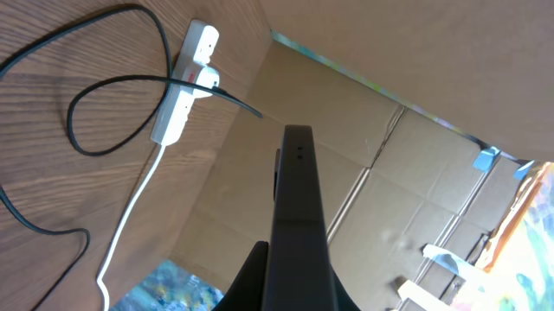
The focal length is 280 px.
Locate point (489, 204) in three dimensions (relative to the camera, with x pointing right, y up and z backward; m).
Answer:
(0.620, -0.142, -0.815)

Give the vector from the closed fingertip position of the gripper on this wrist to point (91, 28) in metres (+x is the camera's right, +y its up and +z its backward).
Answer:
(-0.177, 0.156, -0.170)

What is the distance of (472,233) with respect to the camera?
83.0cm

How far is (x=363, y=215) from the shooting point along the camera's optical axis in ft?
2.844

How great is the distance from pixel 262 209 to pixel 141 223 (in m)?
0.395

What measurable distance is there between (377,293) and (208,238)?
57.7 cm

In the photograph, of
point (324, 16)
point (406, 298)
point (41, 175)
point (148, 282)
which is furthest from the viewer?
point (148, 282)

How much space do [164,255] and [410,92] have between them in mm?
853

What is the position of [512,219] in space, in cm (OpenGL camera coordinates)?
(68.3, -18.7, -81.1)

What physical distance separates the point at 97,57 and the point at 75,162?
131 millimetres

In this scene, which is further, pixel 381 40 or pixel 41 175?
pixel 381 40

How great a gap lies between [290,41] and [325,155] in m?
0.355

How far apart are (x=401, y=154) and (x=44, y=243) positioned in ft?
2.708

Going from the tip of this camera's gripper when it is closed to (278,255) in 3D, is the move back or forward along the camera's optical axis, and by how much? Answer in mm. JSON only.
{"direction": "back", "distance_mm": 25}

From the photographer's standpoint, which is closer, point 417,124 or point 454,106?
point 454,106

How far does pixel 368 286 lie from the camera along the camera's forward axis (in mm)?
890

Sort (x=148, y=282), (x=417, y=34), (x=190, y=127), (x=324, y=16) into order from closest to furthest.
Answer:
(x=417, y=34)
(x=324, y=16)
(x=190, y=127)
(x=148, y=282)

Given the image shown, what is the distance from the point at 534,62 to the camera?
33.7 centimetres

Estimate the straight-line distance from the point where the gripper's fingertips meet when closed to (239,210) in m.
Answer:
0.844

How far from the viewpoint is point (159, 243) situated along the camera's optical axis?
2.553 feet

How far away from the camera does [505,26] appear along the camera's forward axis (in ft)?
1.001

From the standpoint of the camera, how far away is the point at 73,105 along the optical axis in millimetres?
266

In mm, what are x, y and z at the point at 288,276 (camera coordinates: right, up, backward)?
(3, -29, -68)

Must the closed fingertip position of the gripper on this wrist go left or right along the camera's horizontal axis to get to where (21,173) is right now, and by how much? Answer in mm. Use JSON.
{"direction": "left", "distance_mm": 248}

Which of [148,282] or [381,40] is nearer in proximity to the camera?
[381,40]

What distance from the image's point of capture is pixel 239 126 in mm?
884

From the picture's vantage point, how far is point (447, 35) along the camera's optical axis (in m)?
0.376
